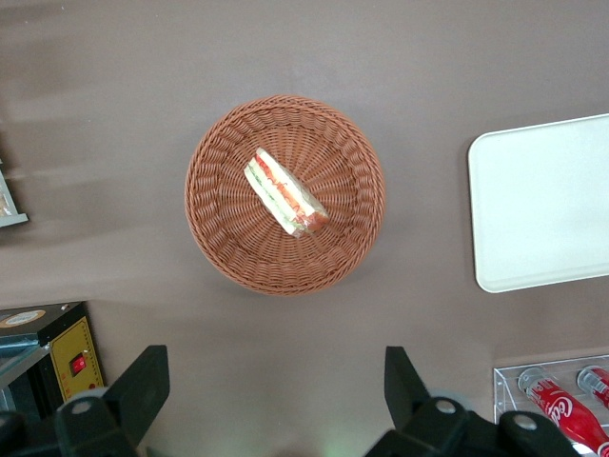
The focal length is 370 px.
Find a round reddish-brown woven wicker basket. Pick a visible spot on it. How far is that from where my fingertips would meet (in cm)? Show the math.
Where the fingertips would meet: at (279, 351), depth ≈ 16.3 cm
Round reddish-brown woven wicker basket: at (307, 135), depth ≈ 56.0 cm
Ahead = object depth - fingertip depth = 56.0 - 16.3 = 39.7 cm
Right of the fingertips ≈ 1.3 cm
Down from the fingertips ≈ -20.1 cm
Straight-line distance = √(ahead² + right² + down²) = √(39.7² + 1.3² + (-20.1)²) = 44.5 cm
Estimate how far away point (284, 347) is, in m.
0.648
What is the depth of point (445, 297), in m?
0.632
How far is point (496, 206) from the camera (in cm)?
59.9
